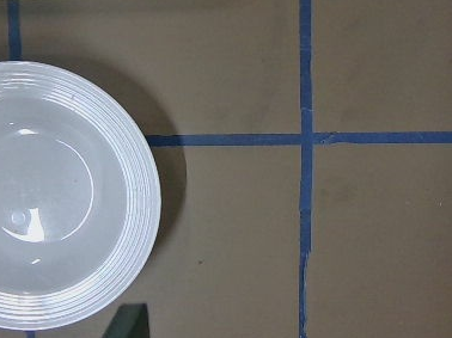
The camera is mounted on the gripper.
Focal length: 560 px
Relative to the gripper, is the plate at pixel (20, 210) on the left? yep
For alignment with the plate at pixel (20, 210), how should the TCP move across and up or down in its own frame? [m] left 0.229 m, down 0.061 m
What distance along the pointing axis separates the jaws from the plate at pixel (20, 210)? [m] approximately 0.310 m
